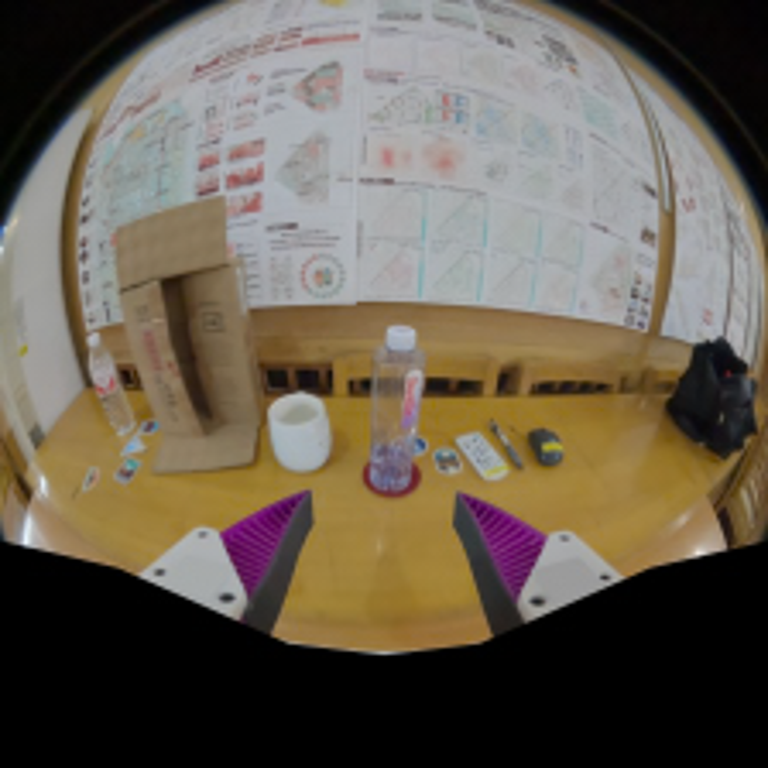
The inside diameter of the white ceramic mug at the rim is 77 millimetres.
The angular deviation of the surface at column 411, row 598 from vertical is 90 deg.
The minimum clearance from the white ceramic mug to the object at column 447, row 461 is 165 millimetres.
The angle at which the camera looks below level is 31 deg.
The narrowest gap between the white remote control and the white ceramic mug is 214 millimetres.
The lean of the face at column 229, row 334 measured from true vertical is 0 deg.
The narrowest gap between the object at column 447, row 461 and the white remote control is 13 millimetres.
